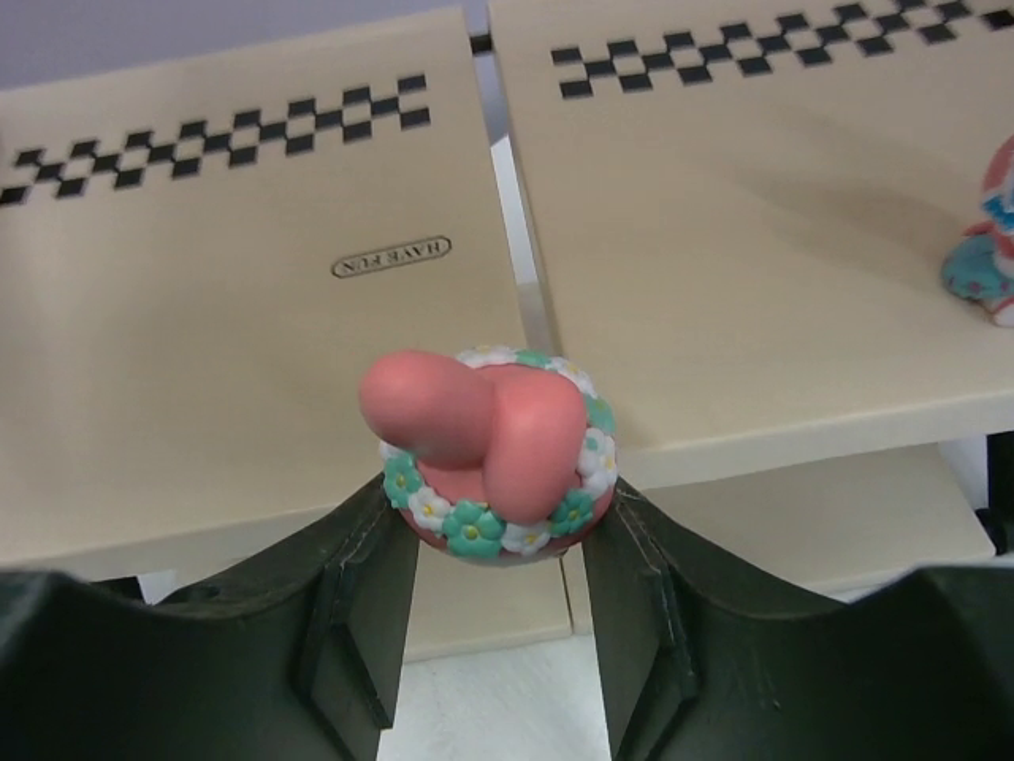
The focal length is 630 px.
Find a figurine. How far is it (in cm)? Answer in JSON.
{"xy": [498, 444], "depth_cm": 9.5}
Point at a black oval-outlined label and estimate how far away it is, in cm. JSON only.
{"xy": [434, 246], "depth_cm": 21.1}
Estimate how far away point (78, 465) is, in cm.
17.9
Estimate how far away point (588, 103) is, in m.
0.246
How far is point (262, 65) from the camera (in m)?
0.285
